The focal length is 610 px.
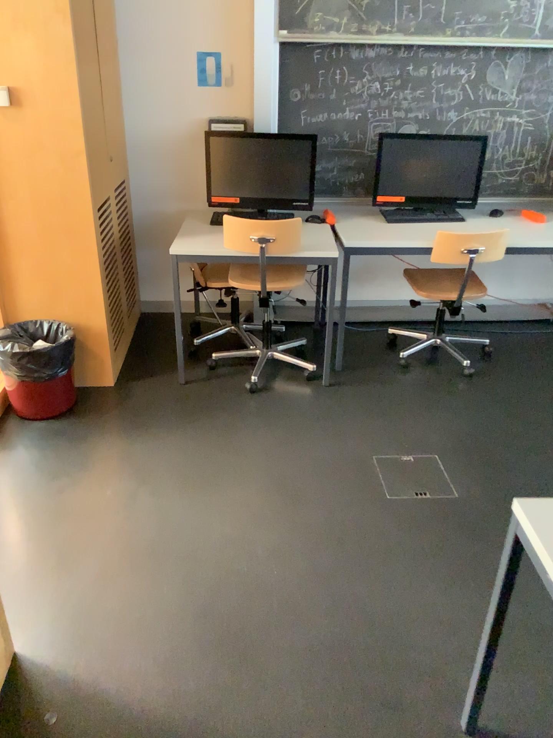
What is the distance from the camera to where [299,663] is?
5.69 ft

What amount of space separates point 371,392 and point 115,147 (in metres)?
1.85

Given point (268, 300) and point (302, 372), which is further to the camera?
point (268, 300)

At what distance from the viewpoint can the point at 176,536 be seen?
218 centimetres

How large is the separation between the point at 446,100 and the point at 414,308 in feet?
4.20

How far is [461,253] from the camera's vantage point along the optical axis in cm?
313

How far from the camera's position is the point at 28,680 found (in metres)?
1.68

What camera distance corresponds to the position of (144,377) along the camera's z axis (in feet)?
10.7

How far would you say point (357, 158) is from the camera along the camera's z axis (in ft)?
11.8

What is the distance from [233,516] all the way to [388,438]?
0.88m

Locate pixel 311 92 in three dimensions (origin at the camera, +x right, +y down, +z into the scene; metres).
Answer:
(0.20, -1.52, 3.47)

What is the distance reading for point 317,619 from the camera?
73.7 inches

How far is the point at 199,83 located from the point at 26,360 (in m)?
1.90

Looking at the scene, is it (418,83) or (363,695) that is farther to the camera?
(418,83)

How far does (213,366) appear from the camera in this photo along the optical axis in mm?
3393

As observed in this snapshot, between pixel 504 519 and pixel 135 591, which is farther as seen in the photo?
pixel 504 519

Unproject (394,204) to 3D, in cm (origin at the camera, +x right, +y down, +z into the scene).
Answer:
(68, -89, 348)

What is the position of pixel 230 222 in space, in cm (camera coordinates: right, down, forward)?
(-22, -67, 294)

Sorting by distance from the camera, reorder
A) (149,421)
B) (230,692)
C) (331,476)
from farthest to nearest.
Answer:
(149,421) > (331,476) > (230,692)

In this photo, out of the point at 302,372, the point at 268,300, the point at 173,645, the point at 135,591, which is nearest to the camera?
the point at 173,645

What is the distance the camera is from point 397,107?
3.51 metres

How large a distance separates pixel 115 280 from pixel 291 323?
1.19 metres

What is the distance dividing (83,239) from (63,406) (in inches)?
30.9
